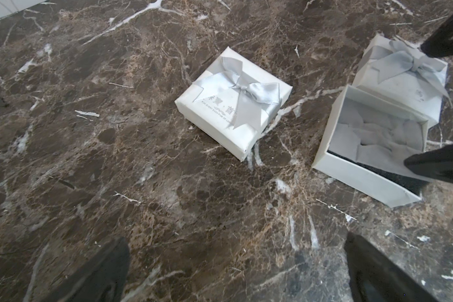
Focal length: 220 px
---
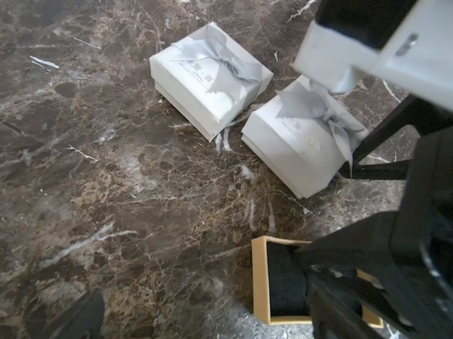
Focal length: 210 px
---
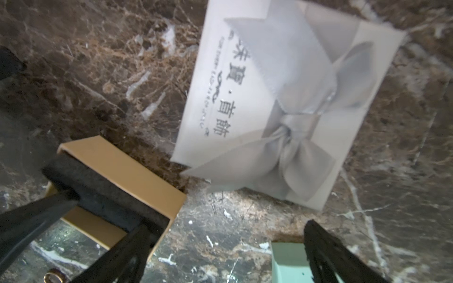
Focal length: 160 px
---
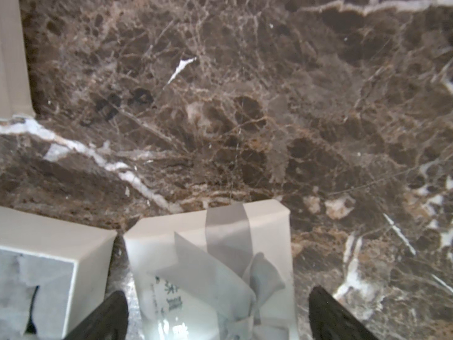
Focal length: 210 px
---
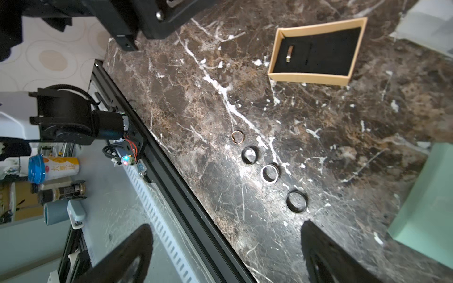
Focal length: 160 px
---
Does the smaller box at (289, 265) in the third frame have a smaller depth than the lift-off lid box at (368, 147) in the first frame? Yes
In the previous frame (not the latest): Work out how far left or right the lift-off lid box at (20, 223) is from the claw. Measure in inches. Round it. 4 inches left
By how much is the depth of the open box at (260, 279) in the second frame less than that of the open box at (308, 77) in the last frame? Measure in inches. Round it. 1 inch
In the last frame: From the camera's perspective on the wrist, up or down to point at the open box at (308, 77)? Up
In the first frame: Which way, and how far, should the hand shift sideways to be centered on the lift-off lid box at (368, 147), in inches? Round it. 4 inches right
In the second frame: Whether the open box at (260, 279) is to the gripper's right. Yes
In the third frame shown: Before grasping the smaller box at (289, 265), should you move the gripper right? Yes
